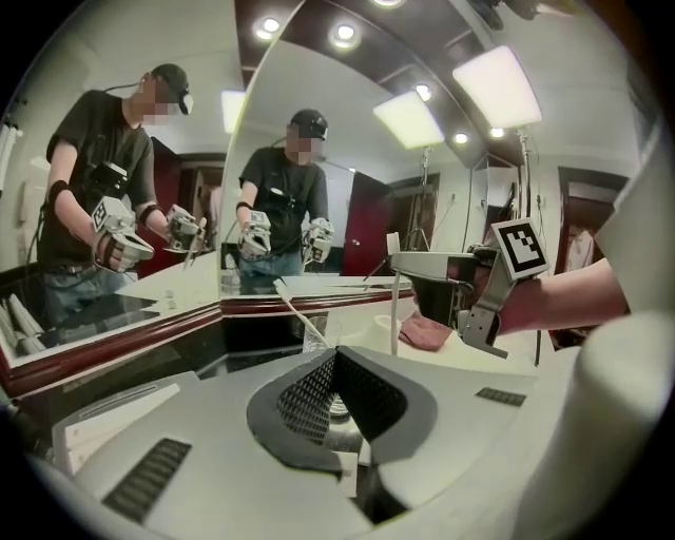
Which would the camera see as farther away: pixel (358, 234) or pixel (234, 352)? pixel (358, 234)
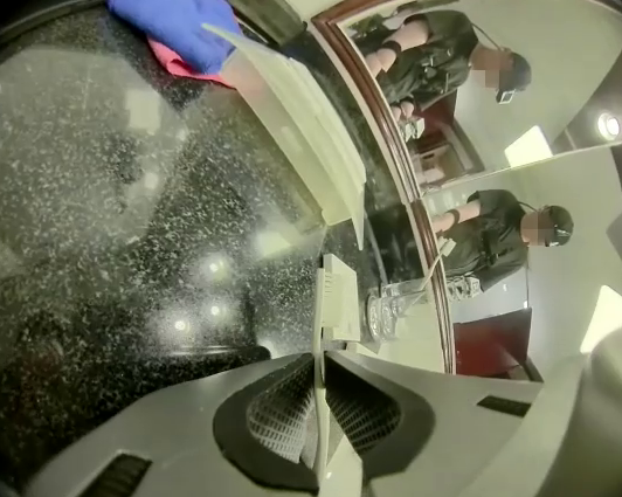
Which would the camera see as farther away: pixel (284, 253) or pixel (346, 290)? pixel (346, 290)
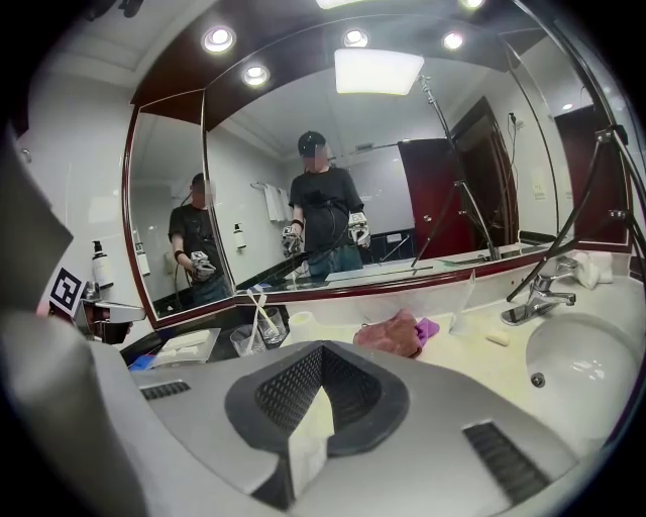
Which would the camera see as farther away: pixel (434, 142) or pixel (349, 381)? pixel (434, 142)
